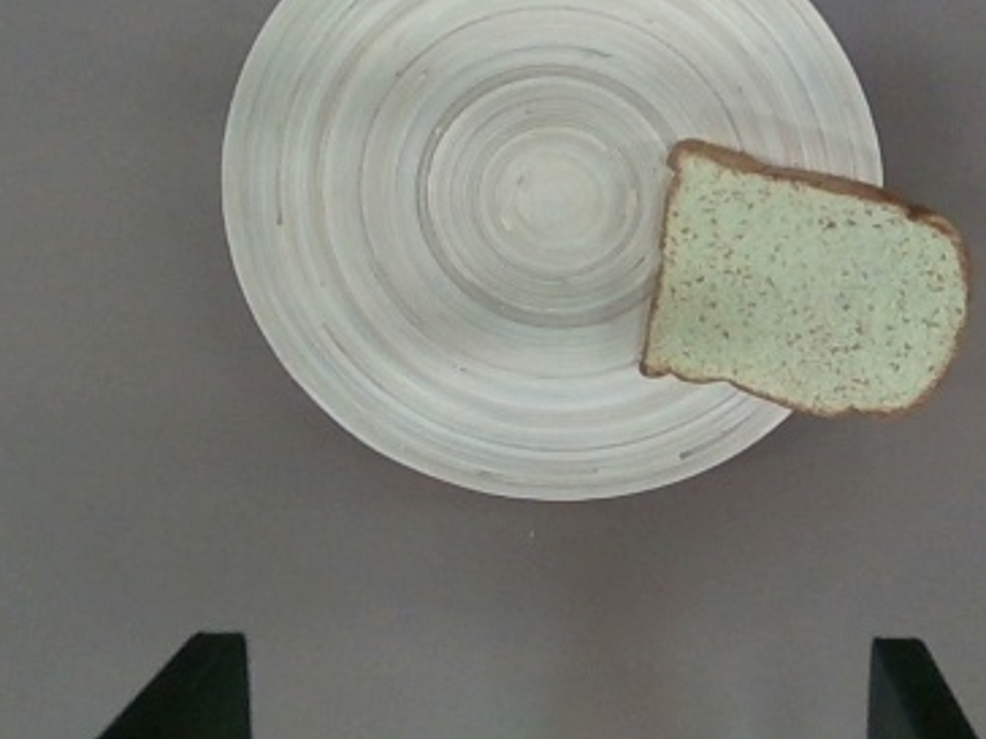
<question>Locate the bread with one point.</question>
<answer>(813, 290)</answer>
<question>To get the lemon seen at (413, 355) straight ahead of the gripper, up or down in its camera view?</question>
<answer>No lemon visible.</answer>
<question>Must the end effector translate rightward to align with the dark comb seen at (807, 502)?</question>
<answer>Not in the image.</answer>
